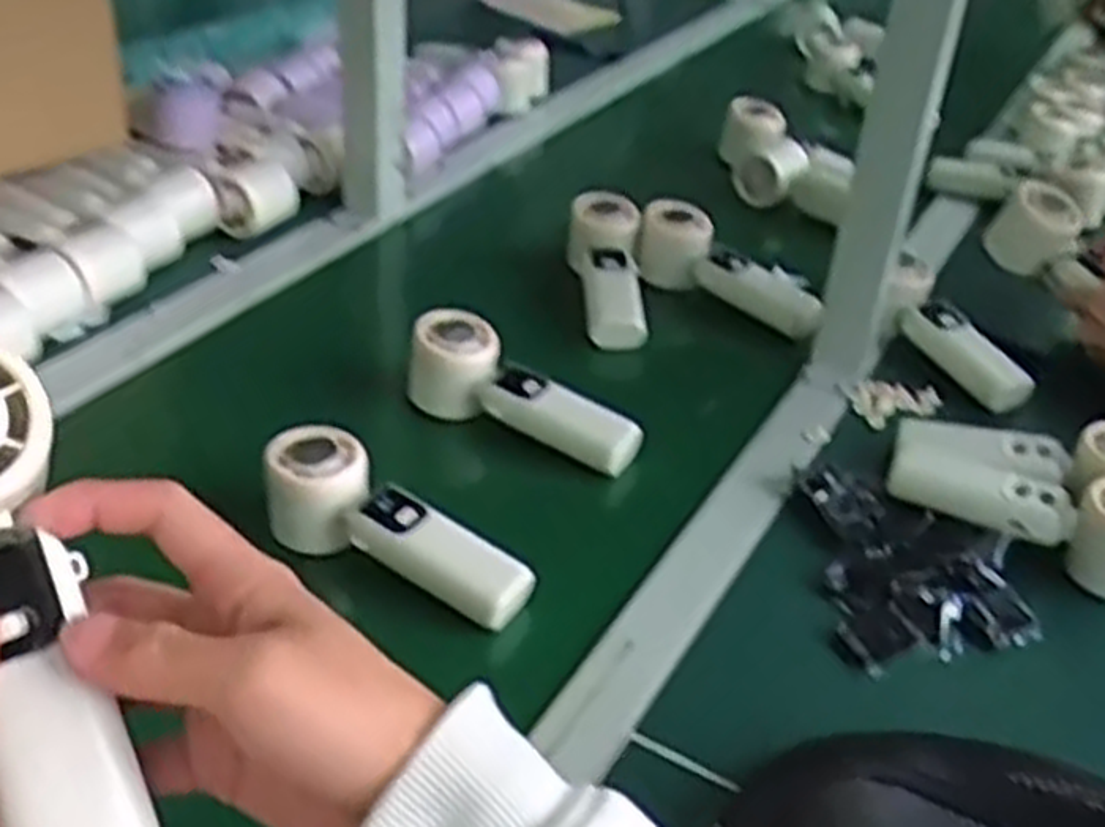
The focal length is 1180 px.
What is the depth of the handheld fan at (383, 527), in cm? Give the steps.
Endpoints: (264, 446), (504, 627)
True size ≈ 17.2 cm
Apparent size = sqrt((504 - 264)^2 + (627 - 446)^2) = 301 px
Distance = focal length * true size / apparent size = 1180 * 17.2 / 301 = 67.4 cm
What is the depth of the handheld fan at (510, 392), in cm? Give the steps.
Endpoints: (409, 352), (643, 433)
True size ≈ 16.7 cm
Apparent size = sqrt((643 - 409)^2 + (433 - 352)^2) = 248 px
Distance = focal length * true size / apparent size = 1180 * 16.7 / 248 = 79.5 cm
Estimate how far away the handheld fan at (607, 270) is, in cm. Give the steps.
Endpoints: (600, 190), (611, 351)
True size ≈ 13.1 cm
Apparent size = sqrt((611 - 600)^2 + (351 - 190)^2) = 161 px
Distance = focal length * true size / apparent size = 1180 * 13.1 / 161 = 96.0 cm
